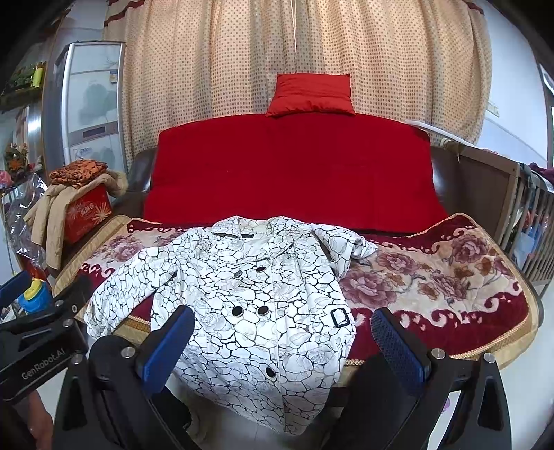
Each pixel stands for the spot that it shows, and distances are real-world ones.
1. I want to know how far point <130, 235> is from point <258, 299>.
Straight line: 692 mm.
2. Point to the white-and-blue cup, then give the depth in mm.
This photo doesn't show any white-and-blue cup.
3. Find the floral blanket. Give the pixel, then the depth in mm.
<433, 277>, 604 mm
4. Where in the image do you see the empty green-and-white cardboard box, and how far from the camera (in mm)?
I can't tell, because I don't see any empty green-and-white cardboard box.
